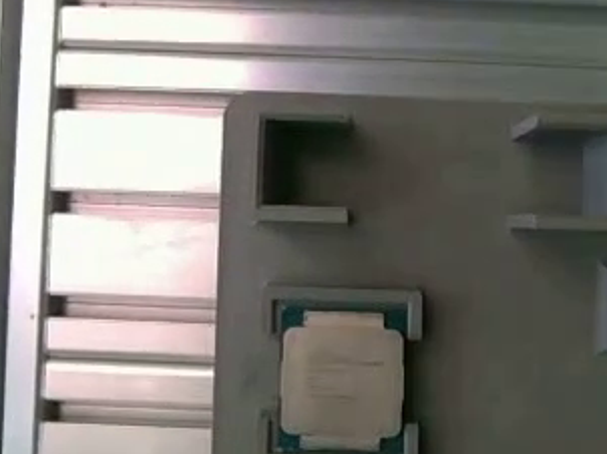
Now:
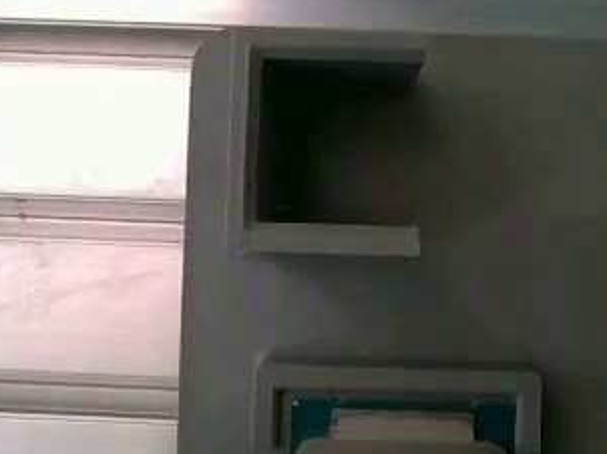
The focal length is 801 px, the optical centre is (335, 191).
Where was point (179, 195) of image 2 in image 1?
[215, 191]
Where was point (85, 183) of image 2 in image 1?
[160, 184]
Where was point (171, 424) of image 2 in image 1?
[211, 325]
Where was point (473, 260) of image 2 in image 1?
[387, 228]
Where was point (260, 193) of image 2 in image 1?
[264, 189]
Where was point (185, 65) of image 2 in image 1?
[218, 113]
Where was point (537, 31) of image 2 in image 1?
[428, 93]
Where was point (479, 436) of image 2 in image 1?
[387, 326]
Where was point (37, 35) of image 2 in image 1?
[129, 95]
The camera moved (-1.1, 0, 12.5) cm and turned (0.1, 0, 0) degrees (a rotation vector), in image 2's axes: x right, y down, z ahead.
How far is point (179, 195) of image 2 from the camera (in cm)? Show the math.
Same point in image 1: (215, 191)
Lens distortion: small
Without the rotation = (215, 191) rotated by (-0.1, 0, 0) degrees = (215, 192)
Shift in x = 215 − 179 = 36 px
Pixels from centre = 215 − 335 = -120 px
Depth = (focal length × move right − pixels from centre × move ahead) ÷ shift = (801 × (-1.1) − (-120) × 12.5) ÷ 36 = (-881.1 − (-1500)) ÷ 36 = 618.9 ÷ 36 = 17.2 cm
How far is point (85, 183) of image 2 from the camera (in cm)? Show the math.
Same point in image 1: (160, 184)
Lens distortion: small
Without the rotation = (160, 184) rotated by (-0.1, 0, 0) degrees = (160, 185)
Shift in x = 160 − 85 = 75 px
Pixels from centre = 160 − 335 = -175 px
Depth = (focal length × move right − pixels from centre × move ahead) ÷ shift = (801 × (-1.1) − (-175) × 12.5) ÷ 75 = (-881.1 − (-2187.5)) ÷ 75 = 1306.4 ÷ 75 = 17.4 cm
